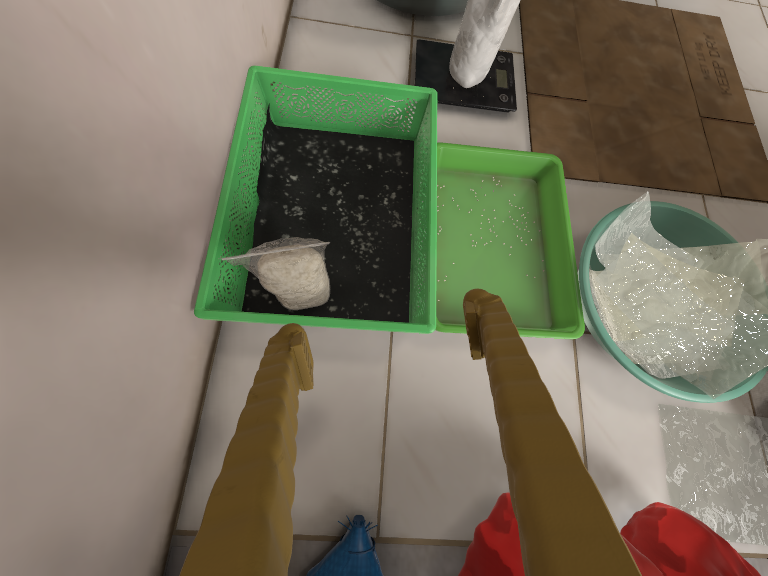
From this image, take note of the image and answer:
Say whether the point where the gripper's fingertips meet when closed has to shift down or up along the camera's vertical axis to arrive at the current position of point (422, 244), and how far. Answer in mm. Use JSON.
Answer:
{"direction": "up", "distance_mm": 98}

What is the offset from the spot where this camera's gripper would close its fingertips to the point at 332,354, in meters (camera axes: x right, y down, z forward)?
(-0.079, 0.066, 0.223)

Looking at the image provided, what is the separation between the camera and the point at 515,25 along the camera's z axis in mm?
681

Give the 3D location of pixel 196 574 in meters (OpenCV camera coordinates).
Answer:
(-0.040, 0.061, 0.065)

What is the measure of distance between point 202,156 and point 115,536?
1.304 ft

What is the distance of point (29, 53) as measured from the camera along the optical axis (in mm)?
176

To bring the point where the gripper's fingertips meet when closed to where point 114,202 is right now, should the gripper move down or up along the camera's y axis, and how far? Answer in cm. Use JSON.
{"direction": "up", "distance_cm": 10.2}

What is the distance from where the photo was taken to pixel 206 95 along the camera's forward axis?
0.36 m

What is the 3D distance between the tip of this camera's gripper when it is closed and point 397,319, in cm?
24.3

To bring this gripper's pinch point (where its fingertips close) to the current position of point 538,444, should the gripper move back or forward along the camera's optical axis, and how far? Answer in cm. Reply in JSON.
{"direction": "back", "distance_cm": 15.0}

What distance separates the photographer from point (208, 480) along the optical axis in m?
0.40

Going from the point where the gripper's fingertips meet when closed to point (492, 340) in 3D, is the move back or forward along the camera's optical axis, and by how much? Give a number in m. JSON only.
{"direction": "back", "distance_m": 0.081}

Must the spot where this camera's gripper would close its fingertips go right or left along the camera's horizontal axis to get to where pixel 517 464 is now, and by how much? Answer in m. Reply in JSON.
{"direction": "right", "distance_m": 0.033}

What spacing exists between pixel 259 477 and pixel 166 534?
43.1 centimetres

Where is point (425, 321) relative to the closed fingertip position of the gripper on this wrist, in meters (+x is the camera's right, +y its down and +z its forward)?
(0.052, 0.010, 0.162)

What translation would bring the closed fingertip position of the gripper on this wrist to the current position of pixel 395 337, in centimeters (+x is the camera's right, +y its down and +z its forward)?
(1.6, 4.3, 23.9)

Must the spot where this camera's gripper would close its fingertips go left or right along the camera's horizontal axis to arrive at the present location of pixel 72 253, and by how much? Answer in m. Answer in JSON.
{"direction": "left", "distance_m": 0.221}

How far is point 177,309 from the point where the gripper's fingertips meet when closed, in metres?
0.26

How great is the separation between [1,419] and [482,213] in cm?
57.9

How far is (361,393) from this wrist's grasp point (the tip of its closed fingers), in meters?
0.25
